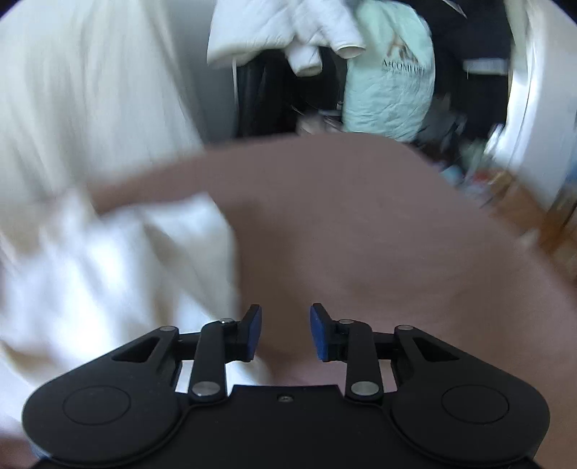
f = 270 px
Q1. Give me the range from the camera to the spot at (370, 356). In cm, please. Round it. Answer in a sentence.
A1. The depth of the spot at (370, 356) is 7 cm.

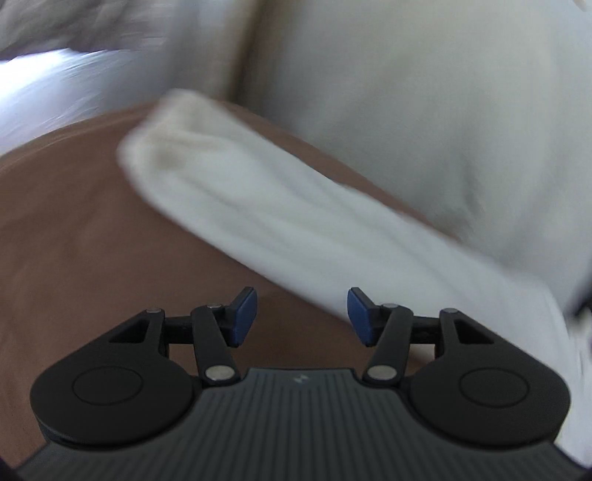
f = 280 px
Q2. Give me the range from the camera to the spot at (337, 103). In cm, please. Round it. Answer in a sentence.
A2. The depth of the spot at (337, 103) is 62 cm.

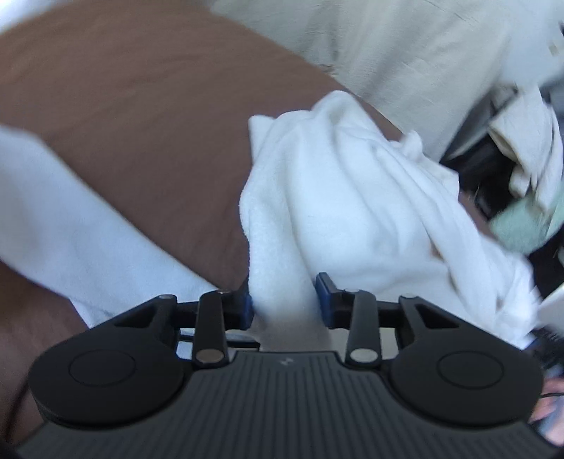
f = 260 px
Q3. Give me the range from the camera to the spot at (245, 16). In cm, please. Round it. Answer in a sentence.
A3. The depth of the spot at (245, 16) is 58 cm.

